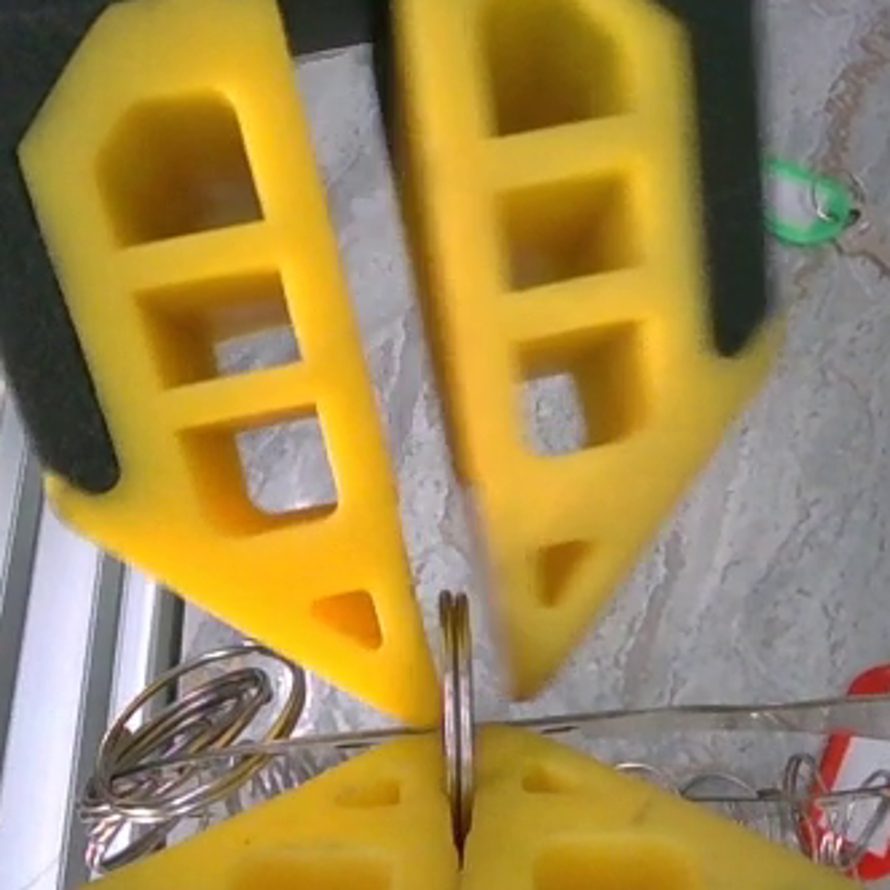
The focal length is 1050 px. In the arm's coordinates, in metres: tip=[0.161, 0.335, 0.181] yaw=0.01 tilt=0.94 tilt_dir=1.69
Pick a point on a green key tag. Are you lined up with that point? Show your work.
Green key tag: pixel (810, 210)
Spot straight below the gripper: (575, 886)
Offset right in the picture ≈ 0.080 m
Offset up in the picture ≈ 0.171 m
Picture right, in the arm's axes = (cos(yaw), sin(yaw)) = (cos(0.01), sin(0.01)) = (1.000, 0.010)
Picture up, in the arm's axes = (-sin(yaw), cos(yaw)) = (-0.010, 1.000)
Move = offset right * picture right + offset up * picture up = 0.080 * (1.000, 0.010) + 0.171 * (-0.010, 1.000) = (0.078, 0.172) m
New position = tip + move = (0.161, 0.335) + (0.078, 0.172) = (0.239, 0.507) m
Distance to move = sqrt(0.078^2 + 0.172^2) = 0.189 m
Lined up (within 0.02 m)? 0.189 >= 0.02, so no
